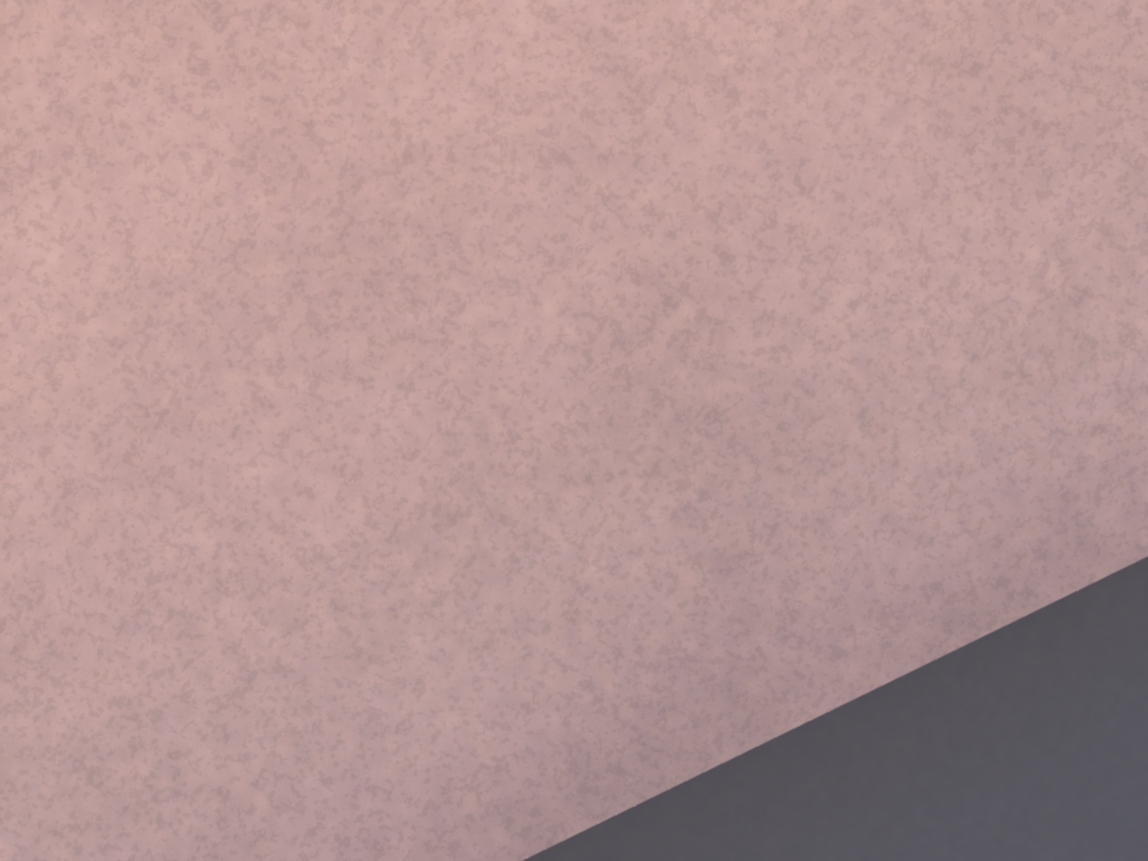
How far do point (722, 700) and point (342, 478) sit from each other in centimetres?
8.6

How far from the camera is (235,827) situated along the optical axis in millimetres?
892

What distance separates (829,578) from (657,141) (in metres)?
0.092

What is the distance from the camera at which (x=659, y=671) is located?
0.896 meters

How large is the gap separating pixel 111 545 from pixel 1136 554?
0.194m

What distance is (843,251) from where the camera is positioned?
2.876 ft

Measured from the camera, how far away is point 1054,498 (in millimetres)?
898

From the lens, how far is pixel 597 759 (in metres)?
0.899

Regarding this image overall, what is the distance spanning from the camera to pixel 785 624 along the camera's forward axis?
2.943 ft

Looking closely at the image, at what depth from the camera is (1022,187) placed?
0.879 m

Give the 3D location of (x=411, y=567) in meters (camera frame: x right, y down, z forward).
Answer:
(-0.030, 0.025, 0.882)

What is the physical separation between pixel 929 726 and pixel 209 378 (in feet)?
0.483

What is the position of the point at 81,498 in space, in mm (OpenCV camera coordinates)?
(-90, 12, 868)

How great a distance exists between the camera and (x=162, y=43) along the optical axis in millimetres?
845

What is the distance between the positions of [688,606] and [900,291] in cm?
7.1

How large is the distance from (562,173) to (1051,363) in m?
0.101

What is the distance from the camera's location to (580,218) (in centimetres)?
86.7

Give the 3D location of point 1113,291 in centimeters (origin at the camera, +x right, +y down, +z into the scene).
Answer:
(10.0, -2.6, 88.8)
